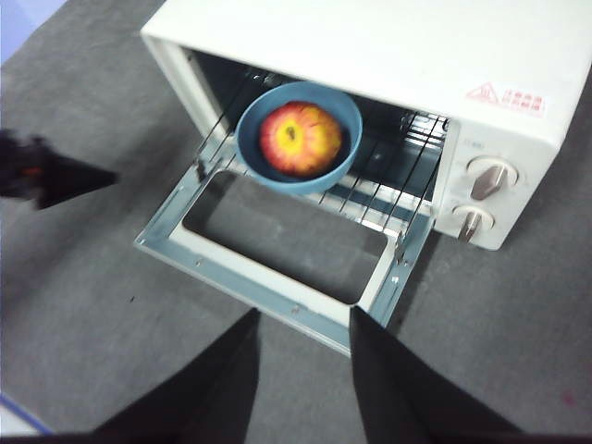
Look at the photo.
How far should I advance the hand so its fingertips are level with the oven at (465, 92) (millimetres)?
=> Close to 196mm.
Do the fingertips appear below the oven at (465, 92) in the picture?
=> Yes.
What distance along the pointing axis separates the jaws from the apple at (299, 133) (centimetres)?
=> About 26.5cm along the axis.
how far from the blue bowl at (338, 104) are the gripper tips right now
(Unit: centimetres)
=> About 28.8cm.
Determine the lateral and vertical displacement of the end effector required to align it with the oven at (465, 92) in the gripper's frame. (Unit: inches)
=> Move 4.4in to the right and 2.0in up.
